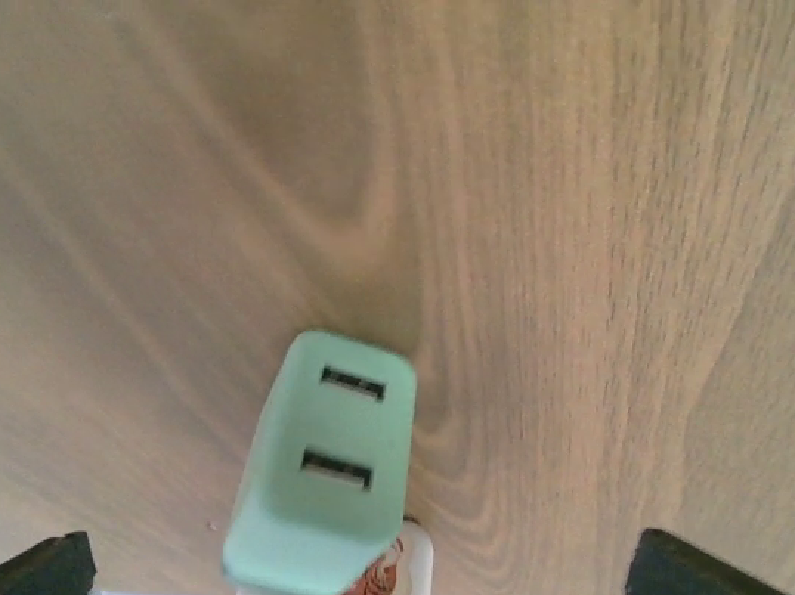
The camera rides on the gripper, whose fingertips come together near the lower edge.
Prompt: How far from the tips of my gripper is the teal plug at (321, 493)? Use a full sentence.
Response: The gap between the jaw tips and the teal plug at (321, 493) is about 1.4 cm.

